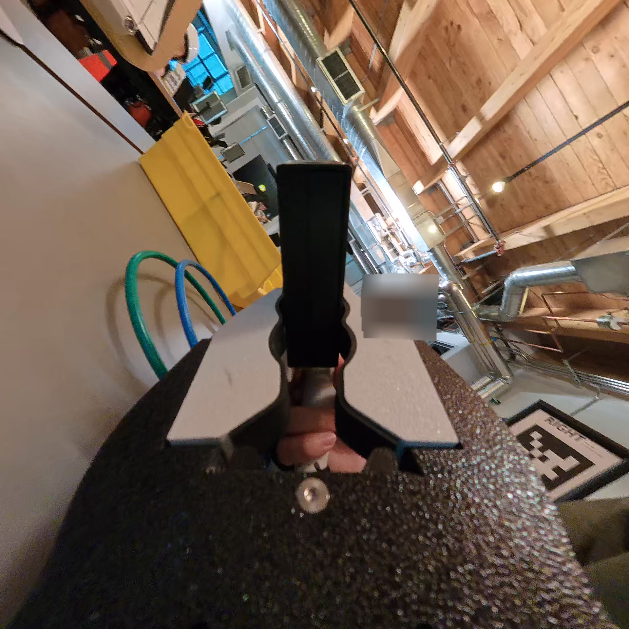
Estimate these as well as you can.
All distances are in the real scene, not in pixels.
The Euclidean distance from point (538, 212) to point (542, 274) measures 1.0 m.
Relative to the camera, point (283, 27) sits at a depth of 3.7 m.
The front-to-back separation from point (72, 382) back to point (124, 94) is 2.1 m.
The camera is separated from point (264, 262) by 0.4 m.
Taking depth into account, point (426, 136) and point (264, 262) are 4.5 m apart.
